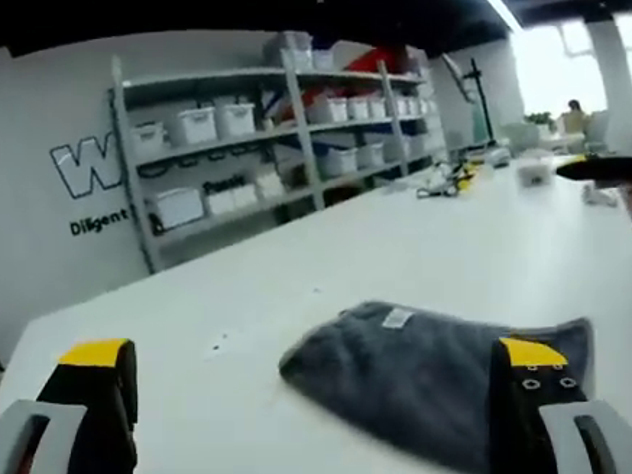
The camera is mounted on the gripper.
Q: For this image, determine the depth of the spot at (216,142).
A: About 205.3 centimetres.
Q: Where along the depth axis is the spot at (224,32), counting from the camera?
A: Close to 264.5 centimetres.
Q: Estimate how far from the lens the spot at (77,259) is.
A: About 191.6 centimetres from the camera.
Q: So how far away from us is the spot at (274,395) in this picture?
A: 32.4 centimetres.
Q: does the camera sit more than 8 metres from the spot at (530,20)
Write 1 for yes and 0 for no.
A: 0
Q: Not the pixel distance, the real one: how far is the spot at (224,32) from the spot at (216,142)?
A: Somewhere around 162.9 centimetres.
